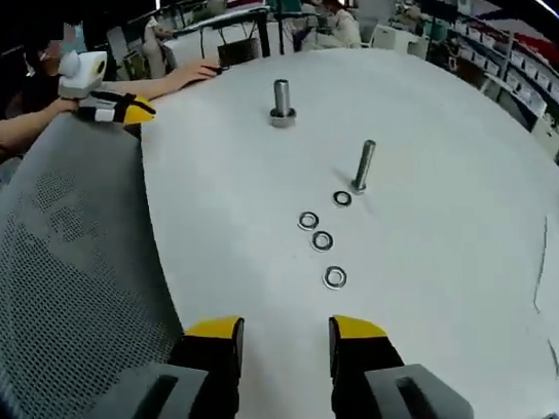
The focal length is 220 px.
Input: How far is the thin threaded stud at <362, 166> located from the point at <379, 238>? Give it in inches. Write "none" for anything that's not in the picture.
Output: Roughly 2.7 inches.
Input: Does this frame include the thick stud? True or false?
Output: True.
